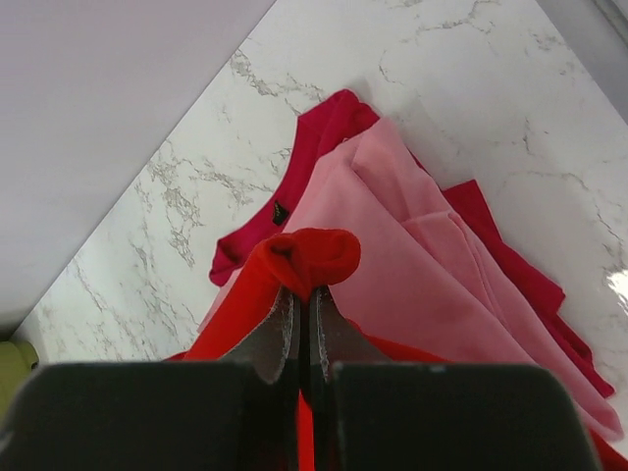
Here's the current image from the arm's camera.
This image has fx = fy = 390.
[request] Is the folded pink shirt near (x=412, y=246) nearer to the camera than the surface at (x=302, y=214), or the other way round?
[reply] folded pink shirt near (x=412, y=246)
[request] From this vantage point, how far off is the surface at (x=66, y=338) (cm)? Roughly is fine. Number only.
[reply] 63
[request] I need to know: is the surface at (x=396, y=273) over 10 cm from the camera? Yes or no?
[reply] yes
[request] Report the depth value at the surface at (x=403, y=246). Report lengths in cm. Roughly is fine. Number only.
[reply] 23
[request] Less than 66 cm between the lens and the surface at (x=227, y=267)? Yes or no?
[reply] yes
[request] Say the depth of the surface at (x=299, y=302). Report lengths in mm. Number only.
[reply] 118
